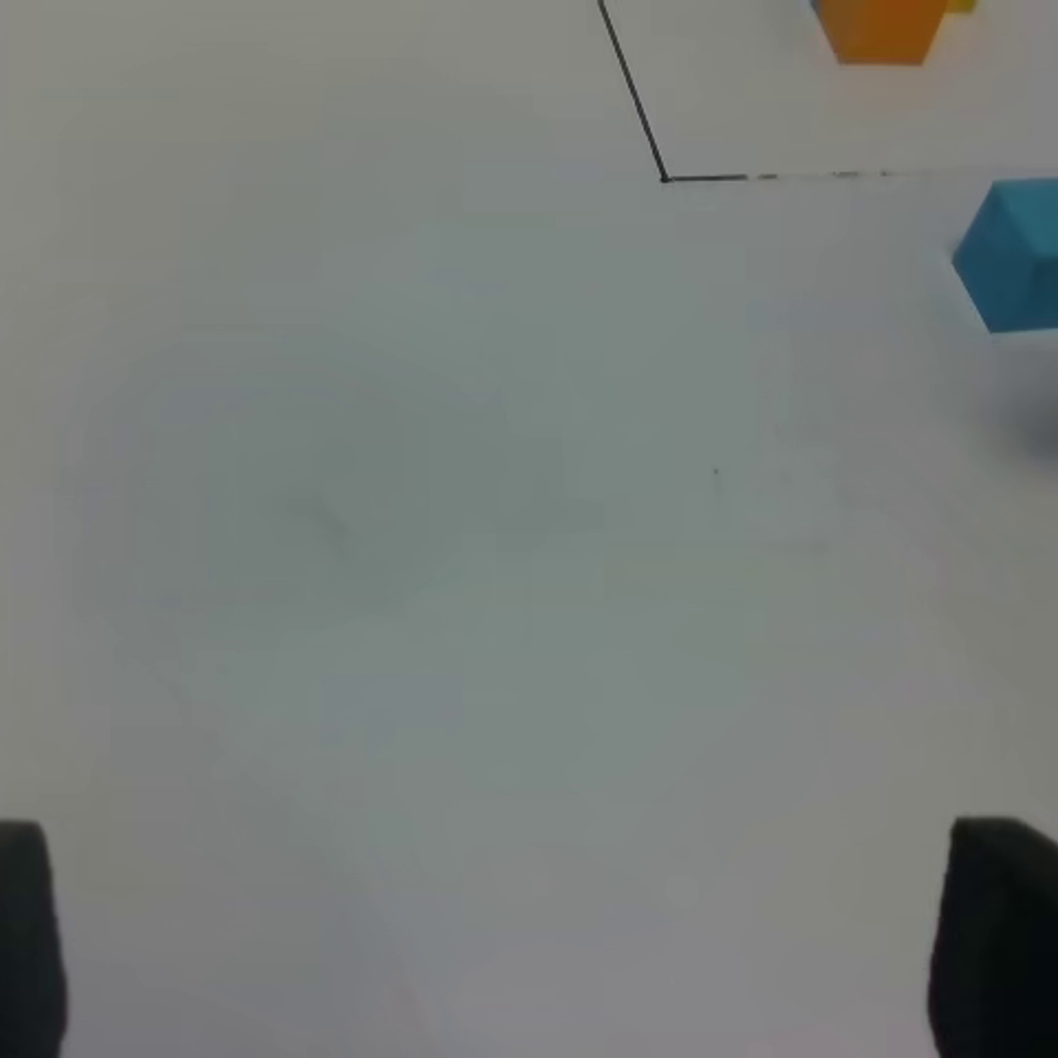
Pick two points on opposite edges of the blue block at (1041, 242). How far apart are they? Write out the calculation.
Actual size ≈ 5.4 cm
Edge pixels: (1037, 179), (1047, 328)
Size in the image = √((1047 − 1037)² + (328 − 179)²) = 149 px
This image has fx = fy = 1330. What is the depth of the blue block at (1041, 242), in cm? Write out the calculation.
Distance = focal length × actual size ÷ size in the image = 1330 × 5.4 ÷ 149 = 48.2 cm
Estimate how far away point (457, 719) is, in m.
0.382
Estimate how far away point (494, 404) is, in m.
0.451
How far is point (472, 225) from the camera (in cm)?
49.8
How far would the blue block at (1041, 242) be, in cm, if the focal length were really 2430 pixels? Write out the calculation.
Distance = focal length × actual size ÷ size in the image = 2430 × 5.4 ÷ 149 = 88.1 cm
